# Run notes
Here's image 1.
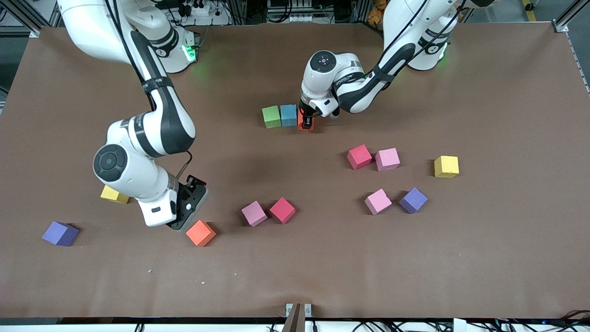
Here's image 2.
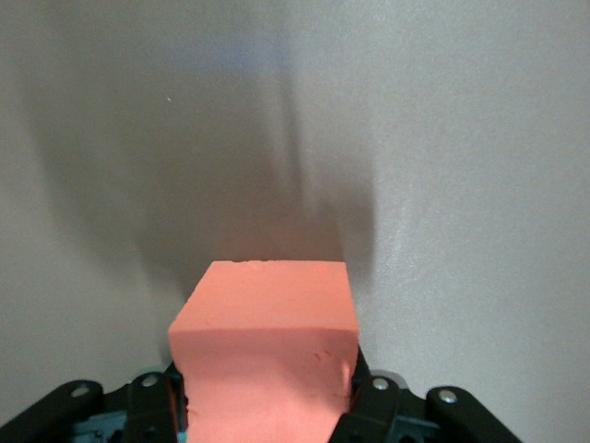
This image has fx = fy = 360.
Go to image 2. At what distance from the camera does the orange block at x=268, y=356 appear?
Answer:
0.111 m
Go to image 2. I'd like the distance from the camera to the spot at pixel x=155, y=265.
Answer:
0.171 m
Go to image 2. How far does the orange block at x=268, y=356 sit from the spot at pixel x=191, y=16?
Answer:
0.131 m
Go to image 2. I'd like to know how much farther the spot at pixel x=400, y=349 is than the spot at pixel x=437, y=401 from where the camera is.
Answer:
0.083 m
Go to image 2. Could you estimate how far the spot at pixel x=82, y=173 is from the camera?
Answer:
0.160 m
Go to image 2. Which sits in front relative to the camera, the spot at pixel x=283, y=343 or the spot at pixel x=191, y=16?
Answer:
the spot at pixel x=283, y=343
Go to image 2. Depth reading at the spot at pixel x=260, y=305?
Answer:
0.122 m
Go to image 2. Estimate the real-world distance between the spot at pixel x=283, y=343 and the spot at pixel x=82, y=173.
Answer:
0.121 m
